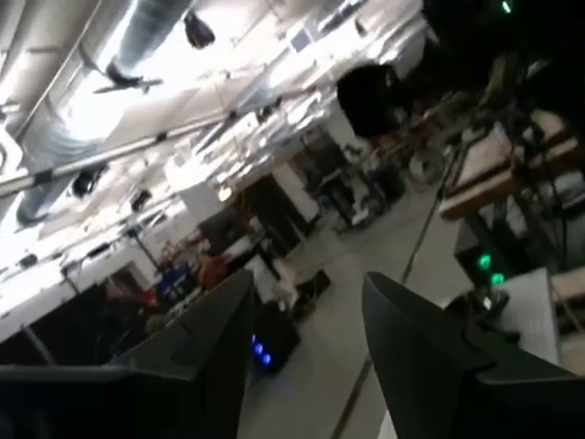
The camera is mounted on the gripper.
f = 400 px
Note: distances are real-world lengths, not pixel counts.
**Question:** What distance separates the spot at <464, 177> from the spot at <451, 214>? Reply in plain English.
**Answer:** Estimated: 0.28 m.

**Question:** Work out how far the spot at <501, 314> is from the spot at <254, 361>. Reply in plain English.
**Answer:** They're about 3.23 m apart.

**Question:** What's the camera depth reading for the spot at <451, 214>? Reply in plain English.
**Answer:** Maybe 1.64 m.

